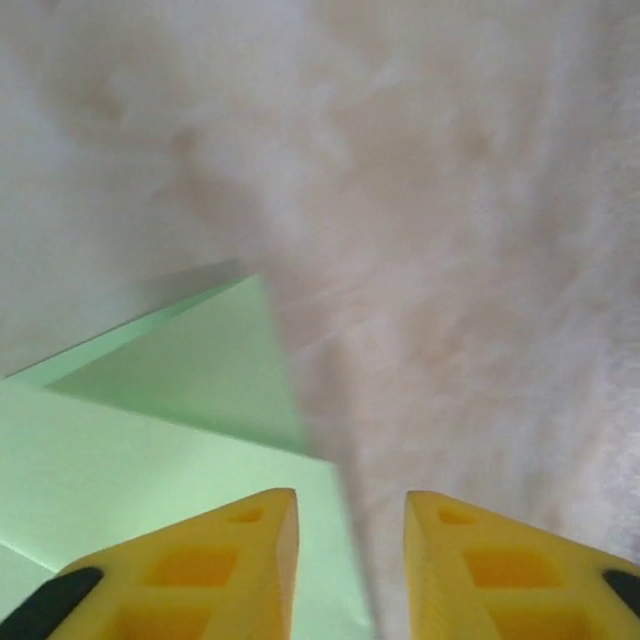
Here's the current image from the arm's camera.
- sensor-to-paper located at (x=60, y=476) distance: 0.106 m
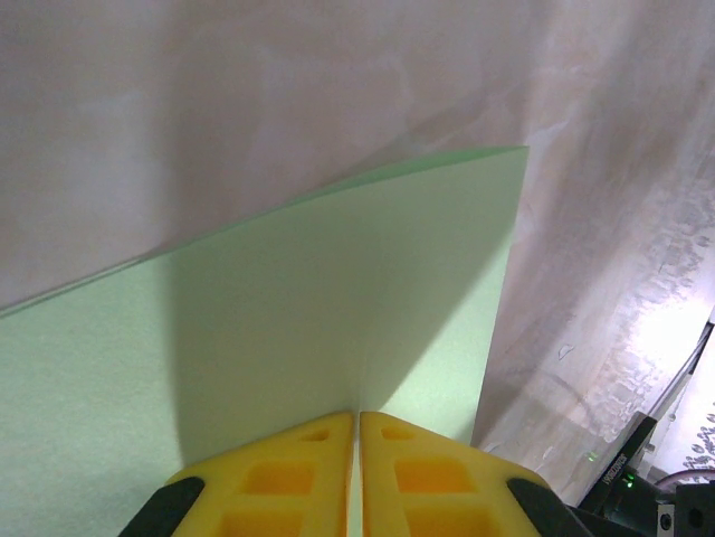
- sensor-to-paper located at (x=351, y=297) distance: 0.077 m
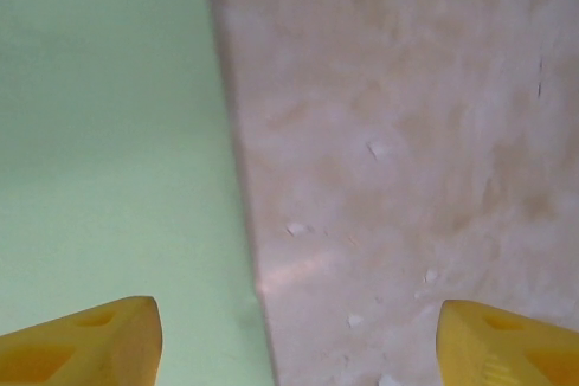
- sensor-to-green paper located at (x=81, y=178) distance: 0.155 m
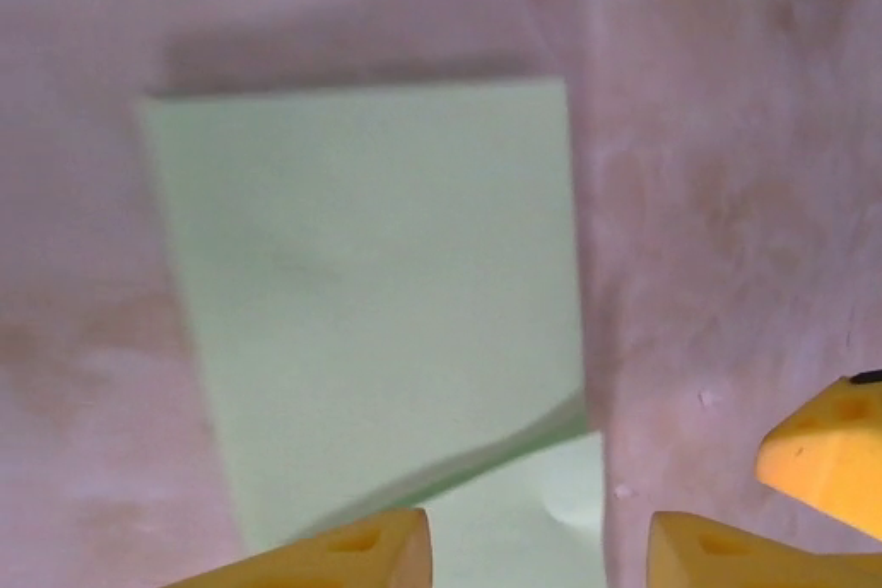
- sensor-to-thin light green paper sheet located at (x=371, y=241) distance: 0.157 m
